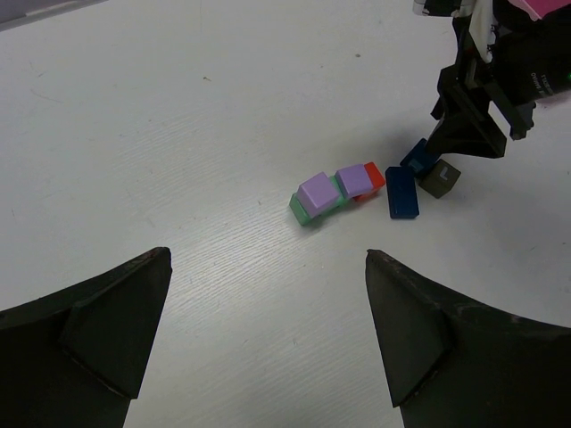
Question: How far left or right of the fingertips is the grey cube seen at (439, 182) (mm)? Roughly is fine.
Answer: Should be 185 millimetres to the right.

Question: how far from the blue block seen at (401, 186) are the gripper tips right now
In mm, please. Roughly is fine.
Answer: Approximately 297 millimetres.

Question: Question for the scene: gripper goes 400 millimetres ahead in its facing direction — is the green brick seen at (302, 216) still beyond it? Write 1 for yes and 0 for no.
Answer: 0

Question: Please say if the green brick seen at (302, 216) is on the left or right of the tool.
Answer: Right.

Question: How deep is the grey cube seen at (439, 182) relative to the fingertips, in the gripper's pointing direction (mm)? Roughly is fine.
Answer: The grey cube seen at (439, 182) is 200 millimetres ahead.

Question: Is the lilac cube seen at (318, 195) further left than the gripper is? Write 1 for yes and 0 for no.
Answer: 0

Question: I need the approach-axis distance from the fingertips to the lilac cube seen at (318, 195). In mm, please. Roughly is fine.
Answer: About 149 millimetres.

